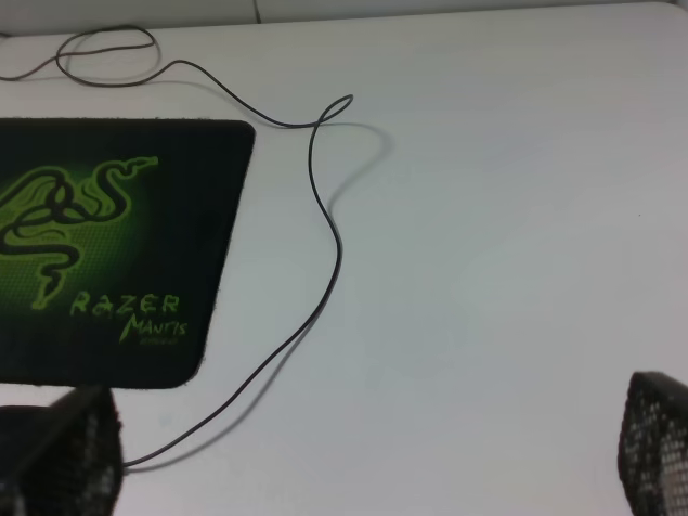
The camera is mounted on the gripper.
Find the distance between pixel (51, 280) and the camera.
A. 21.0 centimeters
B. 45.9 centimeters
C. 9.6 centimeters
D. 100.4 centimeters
B. 45.9 centimeters
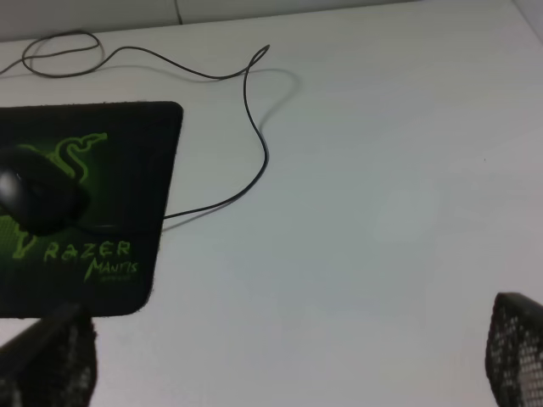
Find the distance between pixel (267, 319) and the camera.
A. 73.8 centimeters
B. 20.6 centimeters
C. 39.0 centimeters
C. 39.0 centimeters
